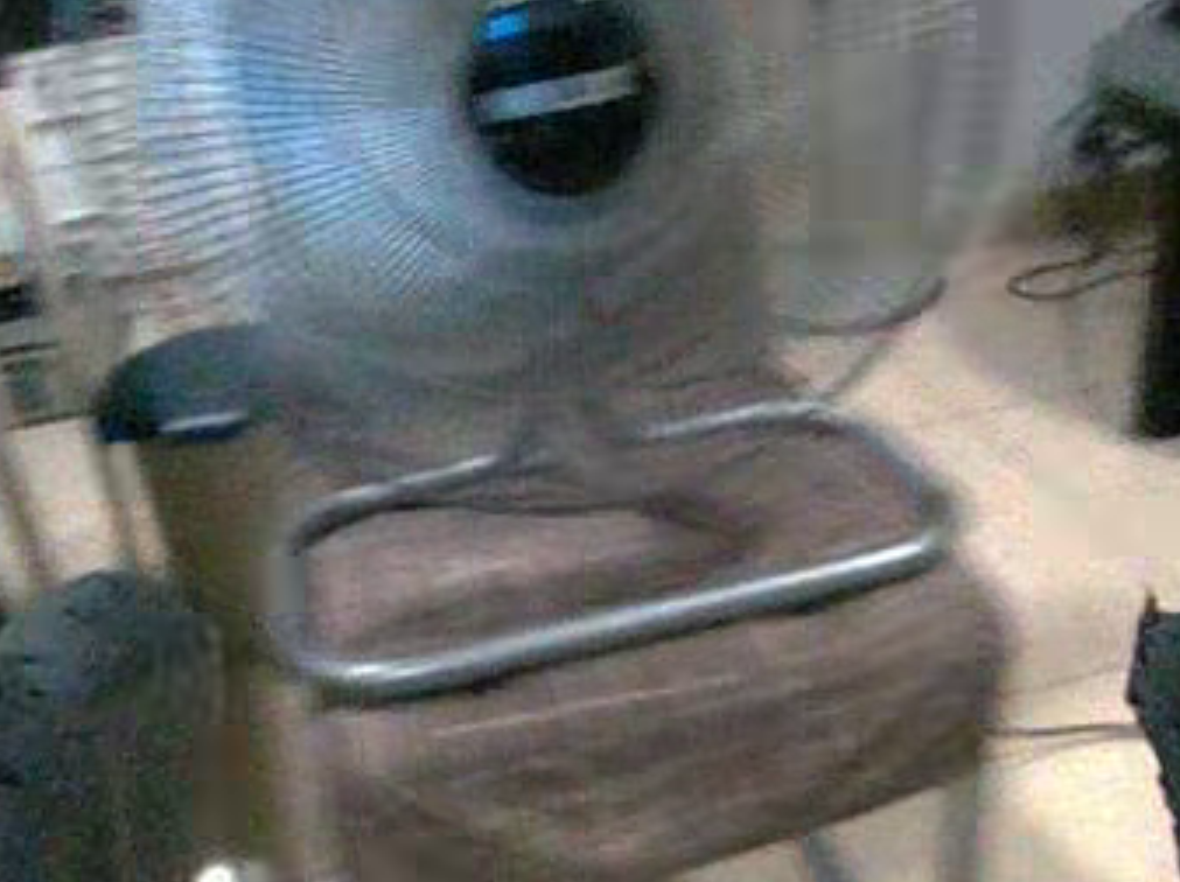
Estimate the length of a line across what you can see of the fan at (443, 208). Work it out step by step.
Real size ≈ 44.1 cm
Endpoints: (127, 208), (978, 208)
Size in pixels = 978 - 127 = 851 px
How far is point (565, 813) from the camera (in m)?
0.756
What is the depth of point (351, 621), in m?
0.788
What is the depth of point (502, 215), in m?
0.678
